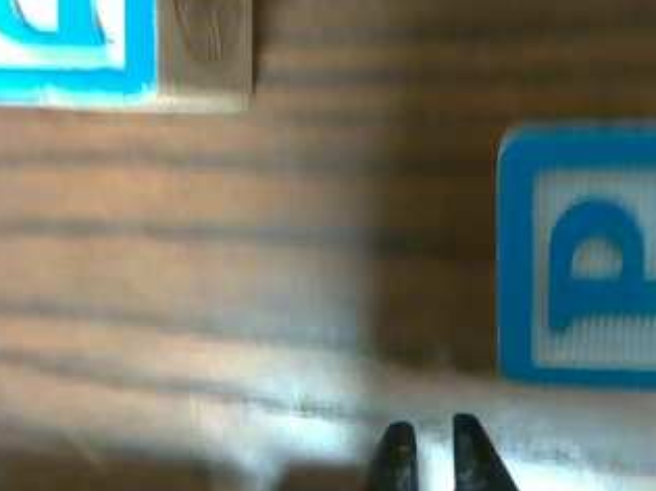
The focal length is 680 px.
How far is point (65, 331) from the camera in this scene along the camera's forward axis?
12.9 cm

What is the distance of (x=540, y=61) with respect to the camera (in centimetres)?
9.9

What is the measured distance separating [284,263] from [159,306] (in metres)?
0.025

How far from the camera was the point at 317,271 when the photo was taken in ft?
0.373

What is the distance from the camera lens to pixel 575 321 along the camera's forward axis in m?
0.074

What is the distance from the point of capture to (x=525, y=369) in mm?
76

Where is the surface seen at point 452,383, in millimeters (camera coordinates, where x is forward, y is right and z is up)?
(110, 21, -23)

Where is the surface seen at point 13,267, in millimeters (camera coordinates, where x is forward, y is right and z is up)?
(130, -56, -4)

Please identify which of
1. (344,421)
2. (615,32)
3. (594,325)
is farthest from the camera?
(344,421)

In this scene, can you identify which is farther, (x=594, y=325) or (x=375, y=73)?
(x=375, y=73)

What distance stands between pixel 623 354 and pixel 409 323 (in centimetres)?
4.3

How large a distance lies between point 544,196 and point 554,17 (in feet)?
0.129

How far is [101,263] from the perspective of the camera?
0.409ft

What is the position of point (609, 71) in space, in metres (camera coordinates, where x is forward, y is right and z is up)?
(0.096, 0.042, 0.026)

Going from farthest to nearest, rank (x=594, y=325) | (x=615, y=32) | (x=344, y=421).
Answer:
(x=344, y=421), (x=615, y=32), (x=594, y=325)

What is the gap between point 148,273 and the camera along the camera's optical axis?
0.122 meters

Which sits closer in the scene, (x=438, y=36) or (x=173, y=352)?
(x=438, y=36)

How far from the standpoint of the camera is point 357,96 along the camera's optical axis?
108 millimetres

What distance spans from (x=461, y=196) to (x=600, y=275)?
0.119ft

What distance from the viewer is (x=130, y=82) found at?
8.5 centimetres

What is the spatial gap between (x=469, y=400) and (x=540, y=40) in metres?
0.058

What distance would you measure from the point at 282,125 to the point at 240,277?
1.05 inches

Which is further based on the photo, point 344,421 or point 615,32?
point 344,421
